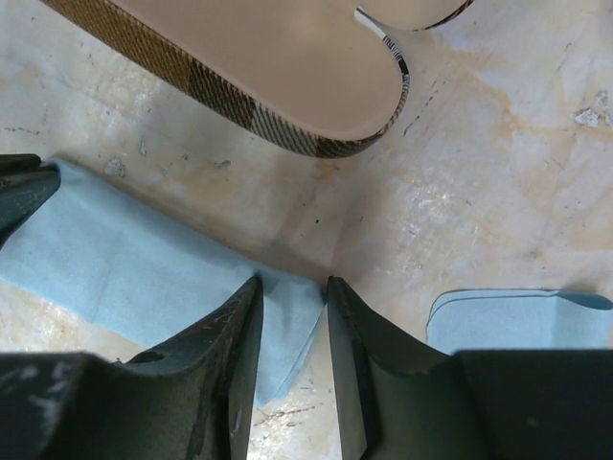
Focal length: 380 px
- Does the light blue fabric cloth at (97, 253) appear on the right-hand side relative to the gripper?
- No
